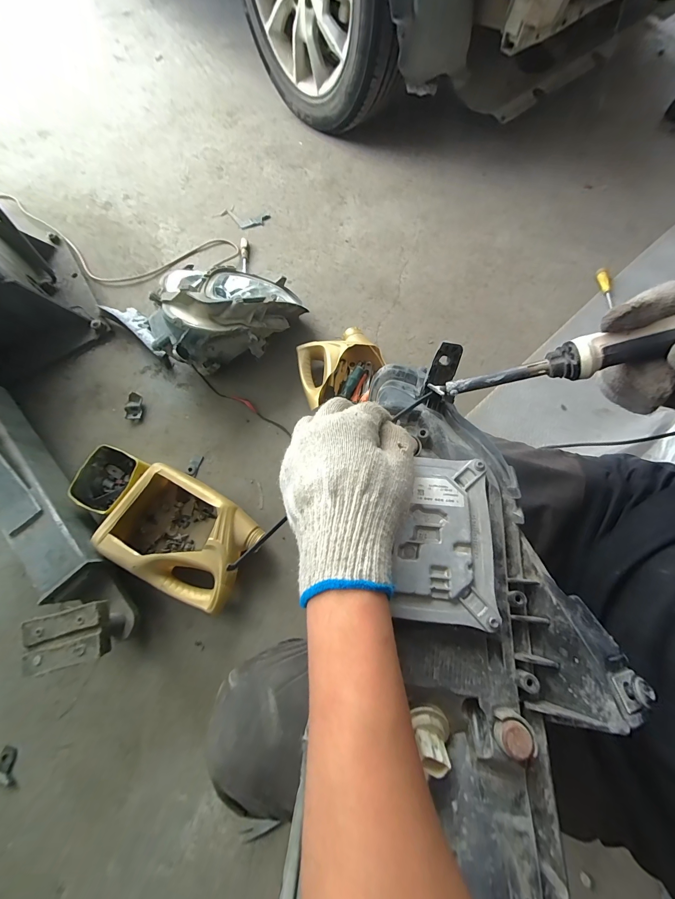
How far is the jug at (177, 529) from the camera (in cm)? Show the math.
Edges: (104, 518), (230, 596)
True span ≈ 31.2 cm
Span in pixels = √((230 - 104)² + (596 - 518)²) = 148 px
Focal length ≈ 310 px
Depth = focal length · true span / span in pixels = 310 · 31.2 / 148 = 65.4 cm
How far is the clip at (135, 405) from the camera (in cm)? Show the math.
Edges: (133, 391), (133, 422)
True span ≈ 8.0 cm
Span in pixels = 422 - 391 = 31 px
Depth = focal length · true span / span in pixels = 310 · 8.0 / 31 = 80.0 cm
